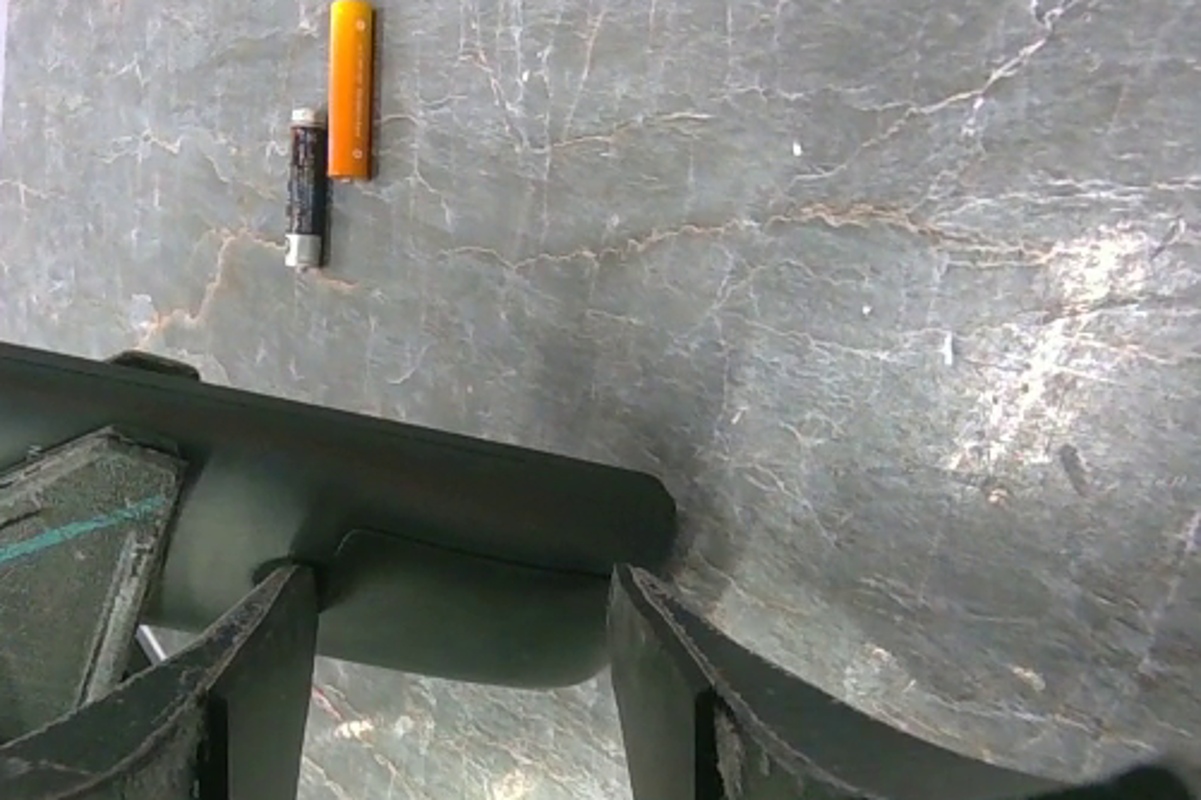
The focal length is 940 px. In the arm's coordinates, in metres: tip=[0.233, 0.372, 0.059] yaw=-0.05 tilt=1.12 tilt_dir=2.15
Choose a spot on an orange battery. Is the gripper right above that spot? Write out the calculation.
Orange battery: pixel (351, 34)
Going straight down, the gripper lands at: (458, 588)
Gap right in the picture: about -0.085 m
Gap up in the picture: about 0.122 m
Picture right, in the arm's axes = (cos(yaw), sin(yaw)) = (cos(-0.05), sin(-0.05)) = (0.999, -0.050)
Picture up, in the arm's axes = (-sin(yaw), cos(yaw)) = (0.050, 0.999)
Move = gap right * picture right + gap up * picture up = -0.085 * (0.999, -0.050) + 0.122 * (0.050, 0.999) = (-0.079, 0.126) m
Goal = tip + move = (0.233, 0.372) + (-0.079, 0.126) = (0.154, 0.498) m
Distance to move = sqrt((-0.079)^2 + 0.126^2) = 0.149 m
Lined up (within 0.02 m)? 0.149 >= 0.02, so no
